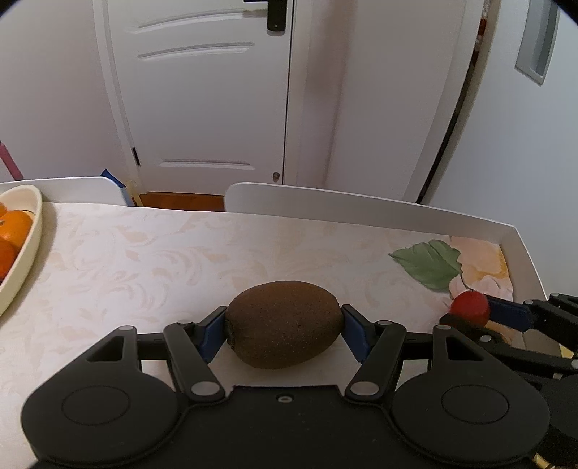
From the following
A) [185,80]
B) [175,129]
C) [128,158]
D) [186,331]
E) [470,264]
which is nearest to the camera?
[186,331]

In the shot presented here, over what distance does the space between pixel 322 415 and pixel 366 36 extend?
676 millimetres

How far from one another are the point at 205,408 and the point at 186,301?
0.133 meters

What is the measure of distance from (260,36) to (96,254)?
37.22 inches

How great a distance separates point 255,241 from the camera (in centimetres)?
21.1

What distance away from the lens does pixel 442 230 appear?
212 mm

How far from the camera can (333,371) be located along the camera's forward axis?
0.500 feet

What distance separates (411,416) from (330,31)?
1.044m

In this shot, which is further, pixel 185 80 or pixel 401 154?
pixel 185 80

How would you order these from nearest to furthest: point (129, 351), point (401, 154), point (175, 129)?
point (129, 351)
point (401, 154)
point (175, 129)

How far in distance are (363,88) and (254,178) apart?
2.771ft

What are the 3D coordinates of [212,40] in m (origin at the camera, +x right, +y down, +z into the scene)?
(-0.273, -0.779, 0.750)

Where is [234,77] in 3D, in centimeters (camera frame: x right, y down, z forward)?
(-19.9, -66.8, 87.5)

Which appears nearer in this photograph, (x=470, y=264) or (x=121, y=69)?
(x=470, y=264)

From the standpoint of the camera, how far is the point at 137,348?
7.9 cm

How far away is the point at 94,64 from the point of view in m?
0.715

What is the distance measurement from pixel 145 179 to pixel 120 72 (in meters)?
0.623

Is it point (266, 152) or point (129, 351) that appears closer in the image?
point (129, 351)

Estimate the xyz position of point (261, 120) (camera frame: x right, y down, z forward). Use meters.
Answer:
(-0.099, -0.536, 1.023)

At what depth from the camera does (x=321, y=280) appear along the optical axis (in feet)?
0.635

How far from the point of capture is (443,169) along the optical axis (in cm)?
25.0

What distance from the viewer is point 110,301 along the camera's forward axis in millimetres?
169

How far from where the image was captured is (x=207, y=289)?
183 mm
